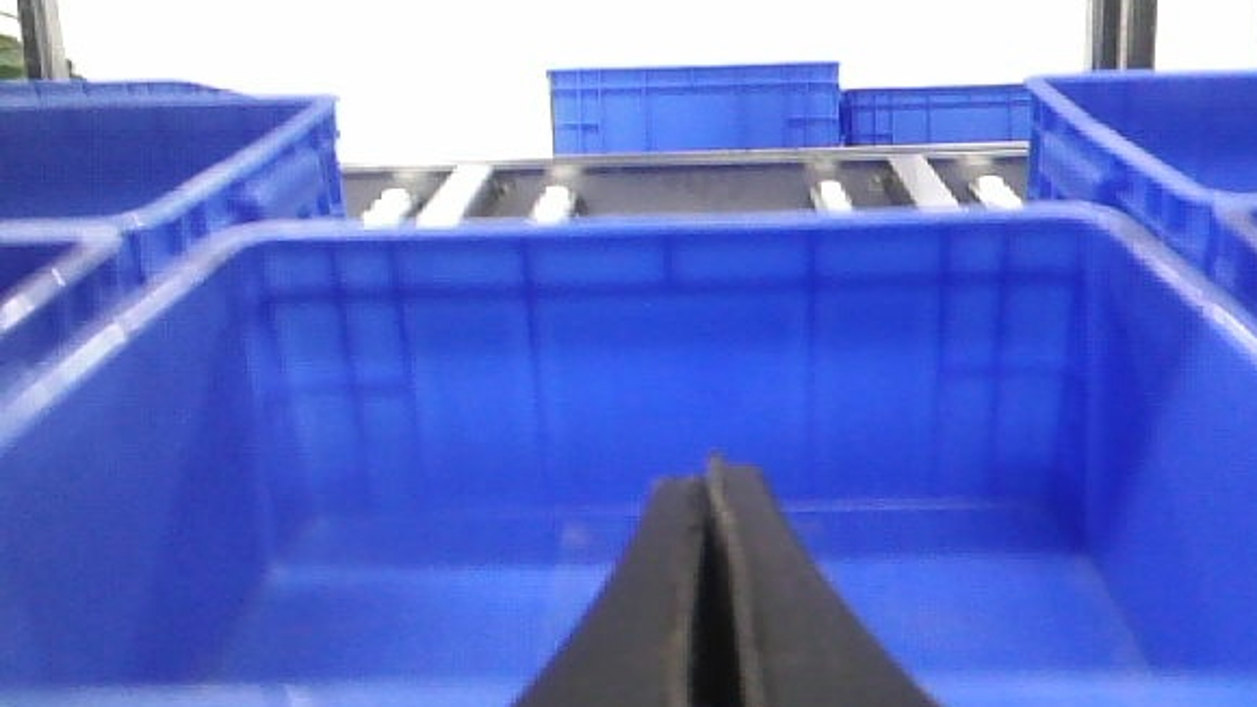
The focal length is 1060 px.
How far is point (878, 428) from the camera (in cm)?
53.6
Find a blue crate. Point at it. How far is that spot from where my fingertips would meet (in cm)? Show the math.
Where the fingertips would meet: at (708, 551), depth: about 11.7 cm
Blue crate: at (672, 107), depth: about 149.0 cm
Forward = object depth - fingertip depth = 149.0 - 11.7 = 137.3 cm
Right of the fingertips: about -4.1 cm
Down from the fingertips: about -25.1 cm
Total distance = sqrt(forward^2 + right^2 + down^2) = sqrt(137.3^2 + (-4.1)^2 + (-25.1)^2) = 139.6 cm
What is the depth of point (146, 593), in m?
0.412
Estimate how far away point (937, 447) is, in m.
0.539
